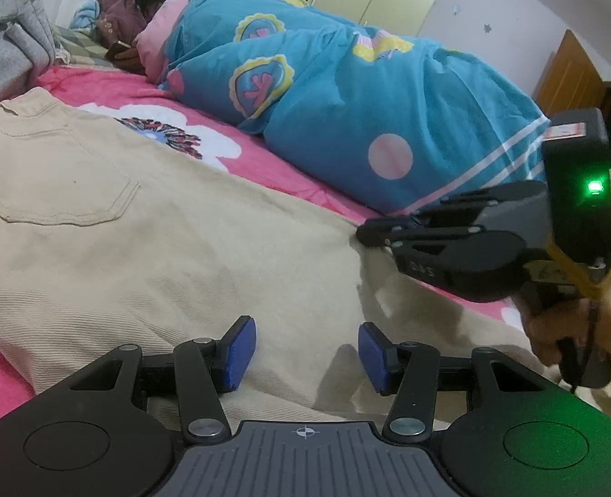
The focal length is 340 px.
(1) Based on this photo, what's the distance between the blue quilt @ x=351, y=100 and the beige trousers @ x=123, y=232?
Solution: About 14 inches
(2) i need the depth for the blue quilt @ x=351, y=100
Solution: About 17 inches
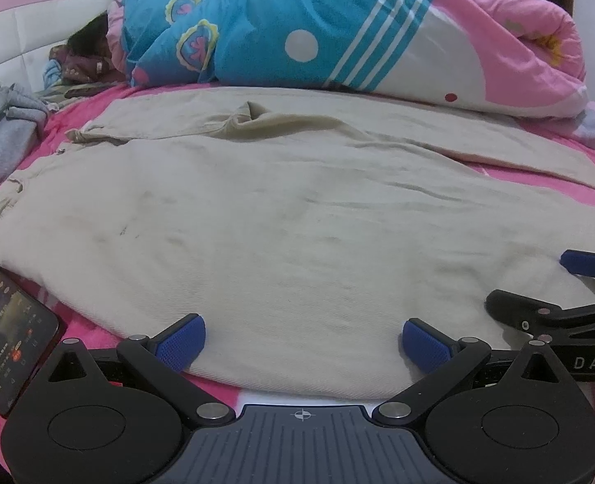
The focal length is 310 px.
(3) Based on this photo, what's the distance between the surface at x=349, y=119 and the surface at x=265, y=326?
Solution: About 13 inches
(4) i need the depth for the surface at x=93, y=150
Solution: About 12 inches
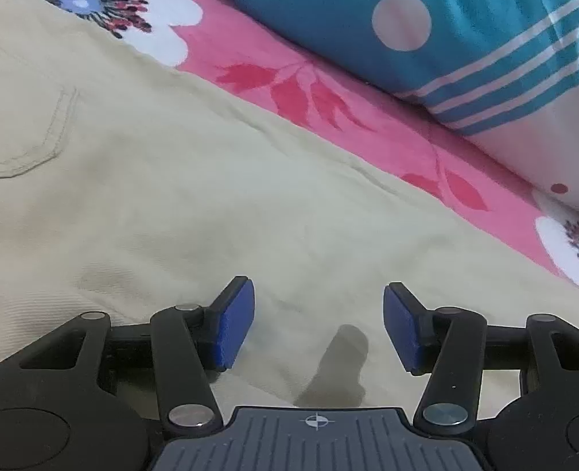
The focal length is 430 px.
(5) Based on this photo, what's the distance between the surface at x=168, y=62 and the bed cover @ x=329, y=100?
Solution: About 6 inches
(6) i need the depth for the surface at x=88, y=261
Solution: About 5 inches
